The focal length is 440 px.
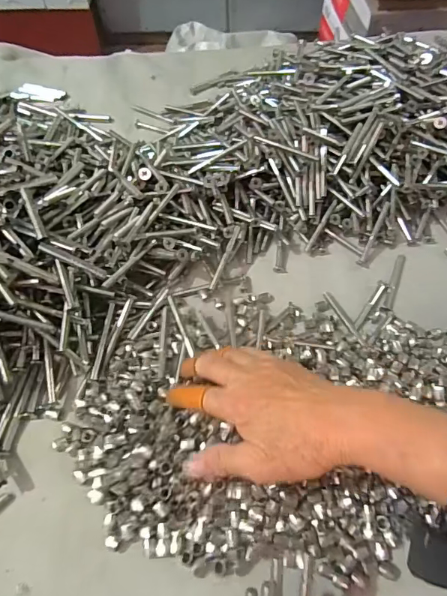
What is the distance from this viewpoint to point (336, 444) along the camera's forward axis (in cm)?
29.5

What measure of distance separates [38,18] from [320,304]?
1407 millimetres

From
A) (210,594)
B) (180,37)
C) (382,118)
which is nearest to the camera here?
(210,594)

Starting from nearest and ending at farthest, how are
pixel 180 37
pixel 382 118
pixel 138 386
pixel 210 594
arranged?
1. pixel 210 594
2. pixel 138 386
3. pixel 382 118
4. pixel 180 37

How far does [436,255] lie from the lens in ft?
1.562

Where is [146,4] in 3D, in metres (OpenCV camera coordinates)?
(-0.250, -0.964, 1.371)

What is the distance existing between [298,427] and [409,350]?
16.6 centimetres

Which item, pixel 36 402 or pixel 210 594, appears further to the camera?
pixel 36 402

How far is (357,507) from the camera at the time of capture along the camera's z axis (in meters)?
0.346

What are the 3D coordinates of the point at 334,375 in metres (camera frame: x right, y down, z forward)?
(0.100, 0.067, 0.391)

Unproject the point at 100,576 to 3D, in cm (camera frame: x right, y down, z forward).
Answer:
(-8.5, 19.6, 34.3)

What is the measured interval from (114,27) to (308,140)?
1.278 m

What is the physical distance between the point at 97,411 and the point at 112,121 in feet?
1.374

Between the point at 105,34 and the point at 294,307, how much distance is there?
1398mm

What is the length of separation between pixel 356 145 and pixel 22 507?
1.518 ft

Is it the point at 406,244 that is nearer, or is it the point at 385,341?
the point at 385,341

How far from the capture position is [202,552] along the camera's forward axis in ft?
1.127

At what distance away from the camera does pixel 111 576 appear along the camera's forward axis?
1.123 ft

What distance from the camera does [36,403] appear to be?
420 millimetres

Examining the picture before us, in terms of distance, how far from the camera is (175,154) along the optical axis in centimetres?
53.1

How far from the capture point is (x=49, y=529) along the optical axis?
36.4 cm

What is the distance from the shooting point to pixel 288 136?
480 millimetres

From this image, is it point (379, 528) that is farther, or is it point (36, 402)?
point (36, 402)
